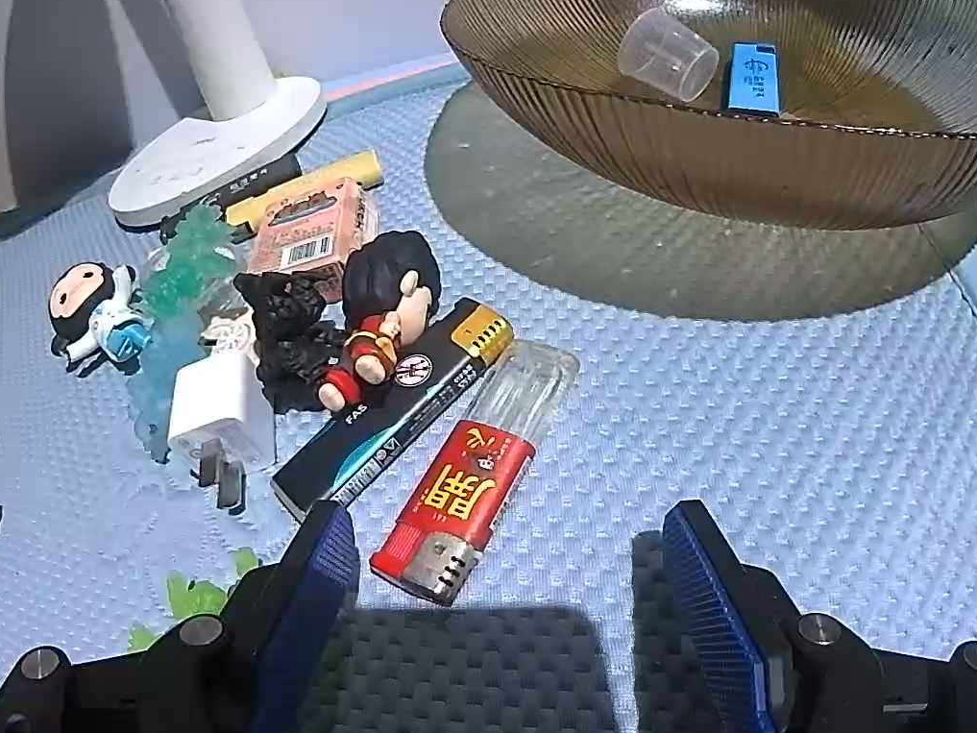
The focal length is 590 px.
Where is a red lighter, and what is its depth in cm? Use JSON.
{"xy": [440, 534], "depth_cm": 13.4}
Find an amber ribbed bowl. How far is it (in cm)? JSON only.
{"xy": [920, 92], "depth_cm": 23.4}
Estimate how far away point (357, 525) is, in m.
0.15
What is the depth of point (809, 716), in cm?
5.7
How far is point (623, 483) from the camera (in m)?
0.14
